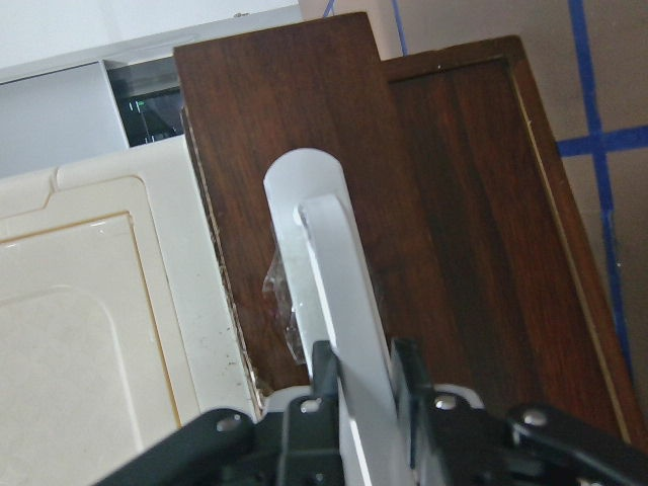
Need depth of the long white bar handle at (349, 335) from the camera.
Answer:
0.146 metres
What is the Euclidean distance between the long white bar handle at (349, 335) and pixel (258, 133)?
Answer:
0.089 metres
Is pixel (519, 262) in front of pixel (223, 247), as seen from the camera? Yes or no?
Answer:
no
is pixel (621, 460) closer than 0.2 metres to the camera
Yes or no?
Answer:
yes
